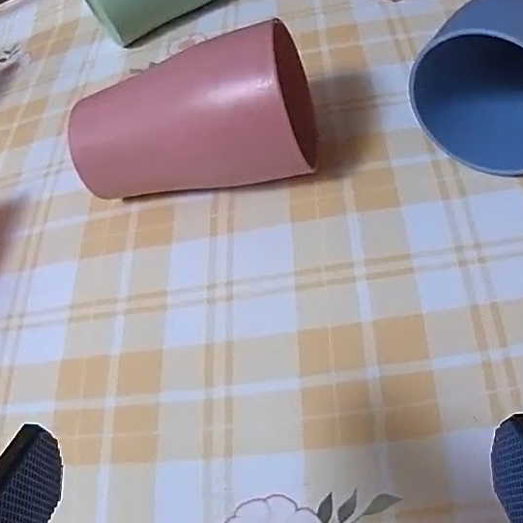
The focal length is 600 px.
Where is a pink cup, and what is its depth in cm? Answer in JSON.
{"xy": [218, 115], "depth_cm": 23.4}
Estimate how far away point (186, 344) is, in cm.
23.9
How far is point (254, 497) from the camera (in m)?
0.198
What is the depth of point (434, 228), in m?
0.243
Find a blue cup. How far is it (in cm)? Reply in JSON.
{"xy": [492, 89], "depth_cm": 26.4}
